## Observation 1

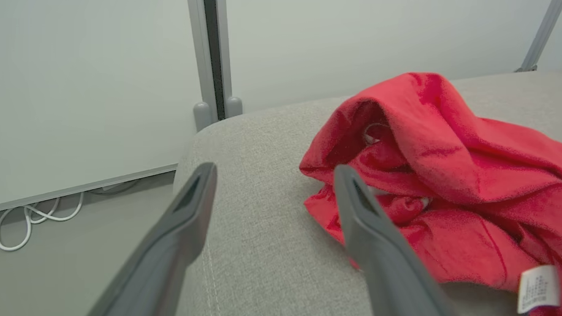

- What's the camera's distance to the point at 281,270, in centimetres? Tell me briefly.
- 23.3cm or so.
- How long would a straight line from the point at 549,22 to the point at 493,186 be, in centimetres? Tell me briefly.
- Best guess: 120.0cm.
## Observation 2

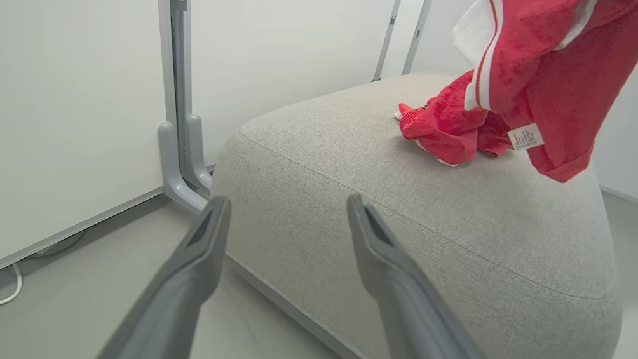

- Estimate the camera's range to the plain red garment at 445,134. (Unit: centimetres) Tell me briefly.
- I'd estimate 39.9cm.
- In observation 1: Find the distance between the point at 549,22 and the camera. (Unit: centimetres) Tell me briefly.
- Roughly 96.0cm from the viewpoint.
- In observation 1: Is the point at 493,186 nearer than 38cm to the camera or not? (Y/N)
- Y
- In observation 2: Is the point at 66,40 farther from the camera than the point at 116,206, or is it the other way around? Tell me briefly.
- That would be the point at 116,206.
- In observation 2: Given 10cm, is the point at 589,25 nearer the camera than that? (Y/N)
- N
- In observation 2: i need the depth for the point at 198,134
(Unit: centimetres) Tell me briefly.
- Close to 77.3cm.
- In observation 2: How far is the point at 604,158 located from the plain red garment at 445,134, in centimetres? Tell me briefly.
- About 124.9cm apart.
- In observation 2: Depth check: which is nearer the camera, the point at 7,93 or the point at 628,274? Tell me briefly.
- Should be the point at 7,93.
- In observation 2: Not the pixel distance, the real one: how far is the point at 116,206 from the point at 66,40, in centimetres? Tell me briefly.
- I get 34.9cm.
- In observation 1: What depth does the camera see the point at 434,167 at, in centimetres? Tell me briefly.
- Depth: 17.5cm.
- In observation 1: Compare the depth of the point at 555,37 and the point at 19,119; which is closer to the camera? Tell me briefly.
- The point at 19,119 is the nearer one.
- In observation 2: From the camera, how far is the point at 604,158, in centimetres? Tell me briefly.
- I'd estimate 122.1cm.
